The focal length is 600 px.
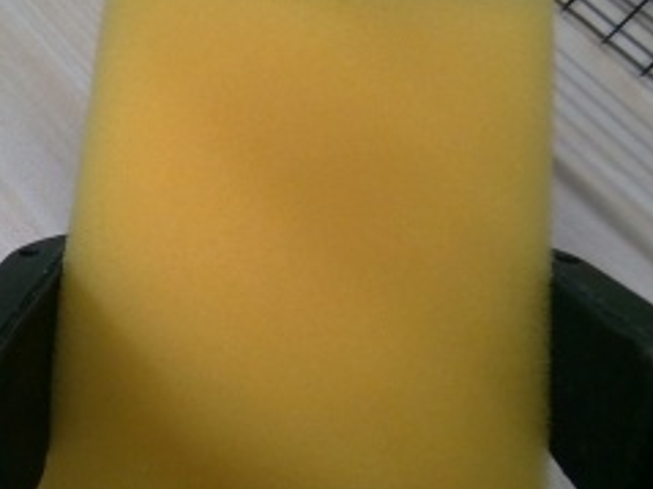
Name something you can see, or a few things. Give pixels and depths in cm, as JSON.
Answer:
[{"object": "sponge", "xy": [307, 269], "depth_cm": 8.3}]

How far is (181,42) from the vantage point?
0.084m

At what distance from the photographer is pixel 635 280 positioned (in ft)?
0.534

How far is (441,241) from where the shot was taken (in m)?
0.086

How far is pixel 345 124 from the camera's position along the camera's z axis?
0.085 m

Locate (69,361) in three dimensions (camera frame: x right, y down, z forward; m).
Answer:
(-0.036, 0.016, 0.079)

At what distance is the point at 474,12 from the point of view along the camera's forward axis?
0.292ft

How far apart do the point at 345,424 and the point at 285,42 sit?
5.4cm

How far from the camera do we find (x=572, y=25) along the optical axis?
0.176 metres

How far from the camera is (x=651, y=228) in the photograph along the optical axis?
16.6 cm

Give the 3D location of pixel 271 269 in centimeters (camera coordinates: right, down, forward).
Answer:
(-0.8, 0.3, 8.2)

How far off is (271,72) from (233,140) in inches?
0.45

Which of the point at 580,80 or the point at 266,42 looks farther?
the point at 580,80

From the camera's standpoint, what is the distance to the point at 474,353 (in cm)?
8.5

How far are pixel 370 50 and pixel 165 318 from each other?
48mm

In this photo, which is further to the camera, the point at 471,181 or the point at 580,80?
the point at 580,80
